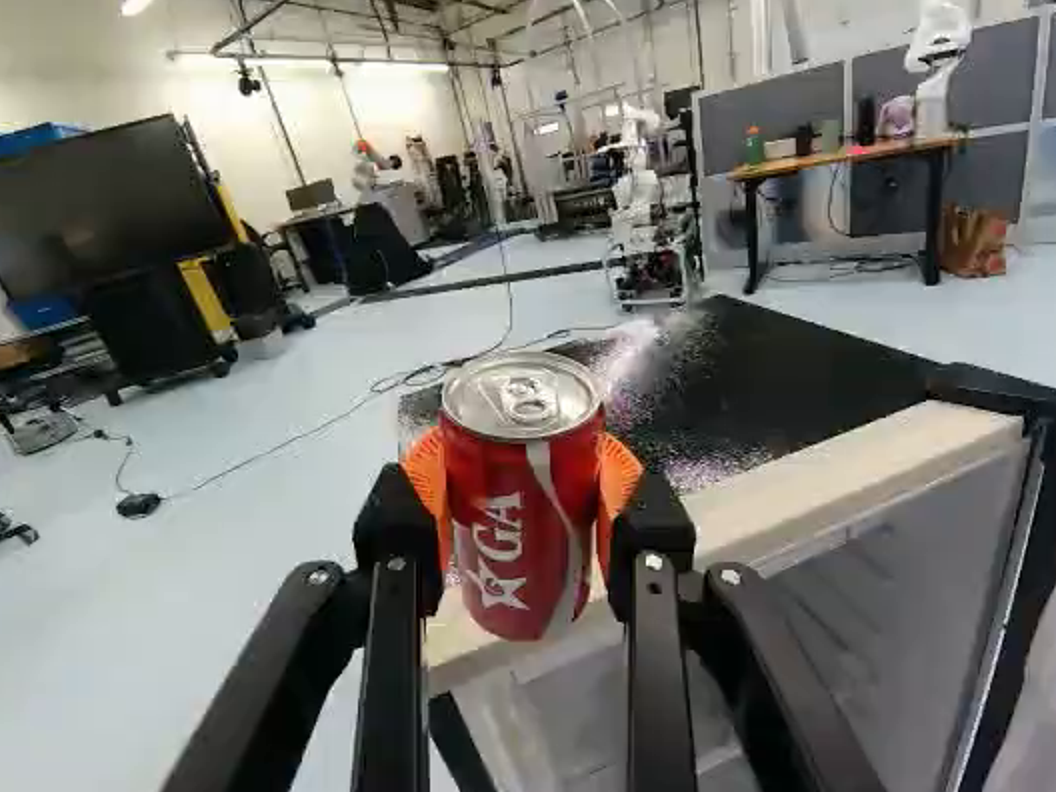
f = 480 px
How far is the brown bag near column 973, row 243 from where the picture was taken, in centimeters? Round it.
237 cm.
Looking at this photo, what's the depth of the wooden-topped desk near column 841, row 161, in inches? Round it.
96 in.
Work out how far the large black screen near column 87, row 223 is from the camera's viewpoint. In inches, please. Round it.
119 in.
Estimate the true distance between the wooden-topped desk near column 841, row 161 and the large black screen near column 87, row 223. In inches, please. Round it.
176 in.
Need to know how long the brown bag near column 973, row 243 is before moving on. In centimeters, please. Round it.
36 cm.
